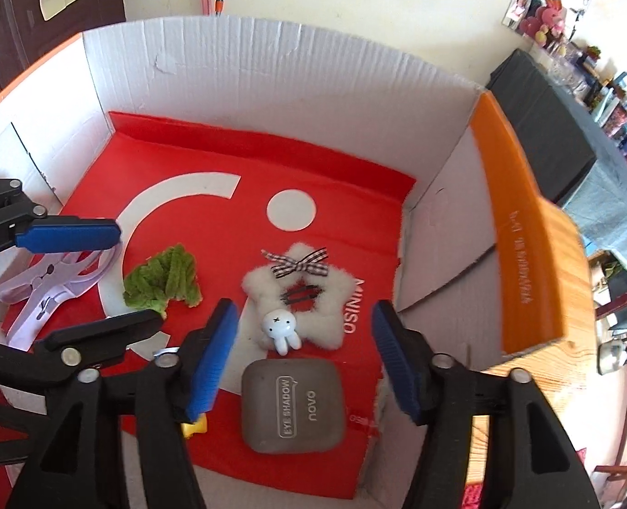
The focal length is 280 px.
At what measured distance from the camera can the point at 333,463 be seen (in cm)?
11.5

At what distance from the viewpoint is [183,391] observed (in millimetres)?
64

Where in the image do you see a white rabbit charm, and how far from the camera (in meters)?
(279, 329), 0.131 meters

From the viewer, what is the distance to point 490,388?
6.7 centimetres

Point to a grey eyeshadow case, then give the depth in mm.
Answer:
(293,407), 111 mm

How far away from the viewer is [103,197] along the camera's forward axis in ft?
0.534

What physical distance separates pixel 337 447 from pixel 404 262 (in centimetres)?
11.9

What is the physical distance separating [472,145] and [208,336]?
0.146m

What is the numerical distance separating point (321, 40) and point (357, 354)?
0.169 m

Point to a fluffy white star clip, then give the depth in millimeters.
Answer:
[300,302], 149 millimeters

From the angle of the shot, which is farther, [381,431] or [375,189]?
[375,189]

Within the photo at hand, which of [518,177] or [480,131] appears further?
[480,131]

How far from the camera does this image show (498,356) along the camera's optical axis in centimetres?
7.0

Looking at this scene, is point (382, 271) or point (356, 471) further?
point (382, 271)

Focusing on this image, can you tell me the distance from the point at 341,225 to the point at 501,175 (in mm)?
108

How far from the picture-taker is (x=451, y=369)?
2.88 inches

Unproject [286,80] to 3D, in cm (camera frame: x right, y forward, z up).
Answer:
(-1.5, 13.8, 9.9)

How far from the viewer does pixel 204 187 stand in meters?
0.181

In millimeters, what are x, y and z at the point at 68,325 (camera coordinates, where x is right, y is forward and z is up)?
(-149, 121, -48)

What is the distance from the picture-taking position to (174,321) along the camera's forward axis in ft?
0.458

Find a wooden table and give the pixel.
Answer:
(546, 380)
